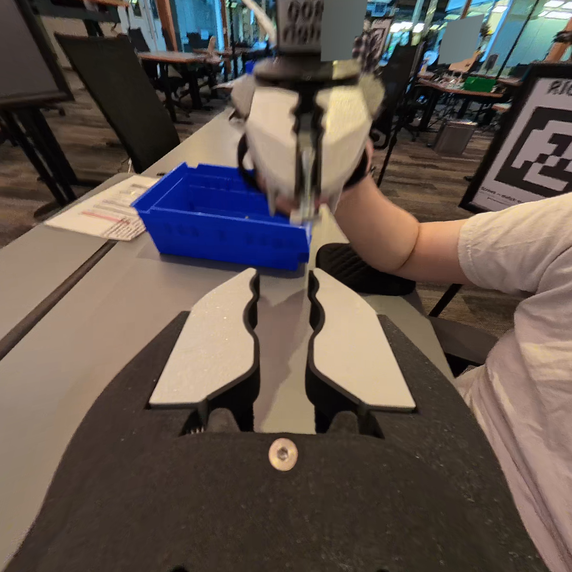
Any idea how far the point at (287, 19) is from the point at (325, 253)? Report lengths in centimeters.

33.8 cm

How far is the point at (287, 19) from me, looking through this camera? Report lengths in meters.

0.159 m

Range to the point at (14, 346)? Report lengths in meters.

0.307 m

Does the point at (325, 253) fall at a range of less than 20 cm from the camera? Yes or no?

No

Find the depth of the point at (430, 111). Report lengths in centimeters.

404.0 cm

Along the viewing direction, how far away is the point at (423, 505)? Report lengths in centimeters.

4.3 cm

